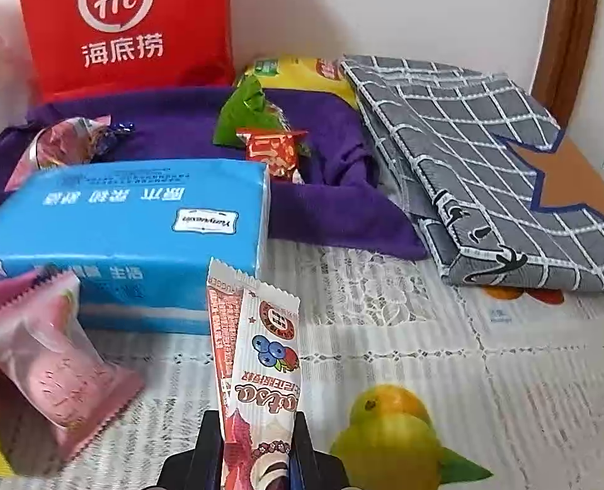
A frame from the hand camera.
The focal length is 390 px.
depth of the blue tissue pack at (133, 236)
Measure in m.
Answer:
0.157 meters
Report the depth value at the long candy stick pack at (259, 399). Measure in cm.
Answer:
9.7 centimeters
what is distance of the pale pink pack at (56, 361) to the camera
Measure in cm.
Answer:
12.8 centimeters
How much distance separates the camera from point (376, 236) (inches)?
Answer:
9.7 inches
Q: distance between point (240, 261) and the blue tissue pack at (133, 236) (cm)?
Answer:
5.0 centimeters
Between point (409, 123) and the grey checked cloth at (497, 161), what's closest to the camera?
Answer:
point (409, 123)
